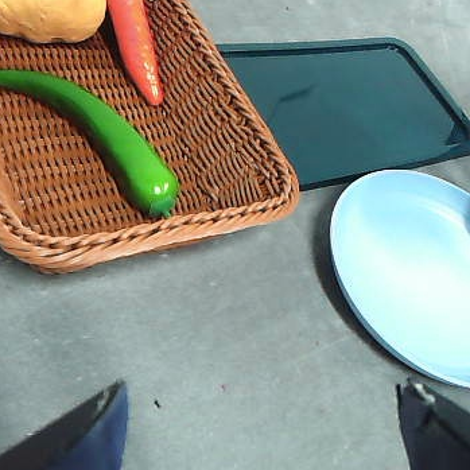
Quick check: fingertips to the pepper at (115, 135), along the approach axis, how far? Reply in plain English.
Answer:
Approximately 28.8 centimetres.
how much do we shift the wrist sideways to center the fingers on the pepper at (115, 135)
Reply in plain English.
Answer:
9.8 centimetres to the left, roughly.
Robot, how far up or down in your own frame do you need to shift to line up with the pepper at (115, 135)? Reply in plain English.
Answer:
Shift 1.9 centimetres up to line up.
